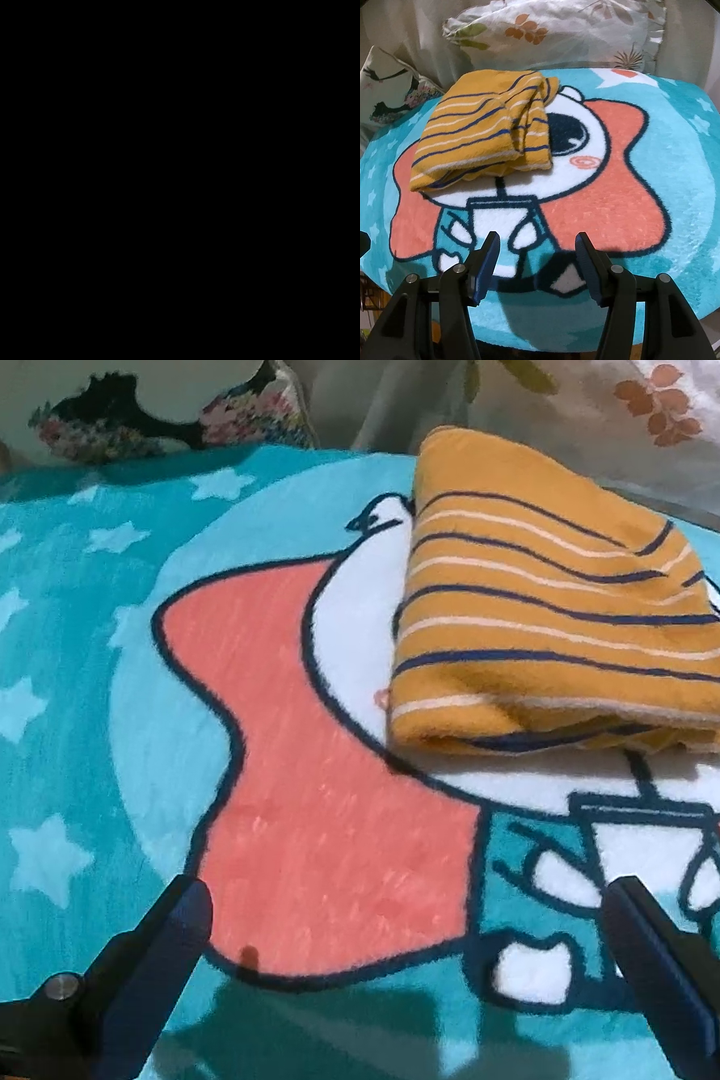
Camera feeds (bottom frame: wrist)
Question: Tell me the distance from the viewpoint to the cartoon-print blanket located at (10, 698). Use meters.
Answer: 0.272 meters.

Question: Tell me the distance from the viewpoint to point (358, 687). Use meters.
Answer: 0.271 meters.

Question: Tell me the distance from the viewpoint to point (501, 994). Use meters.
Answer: 0.187 meters.

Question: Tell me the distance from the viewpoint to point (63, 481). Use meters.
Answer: 0.405 meters.

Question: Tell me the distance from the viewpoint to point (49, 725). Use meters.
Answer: 0.262 meters.

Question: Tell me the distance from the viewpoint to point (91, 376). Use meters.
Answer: 0.287 meters.

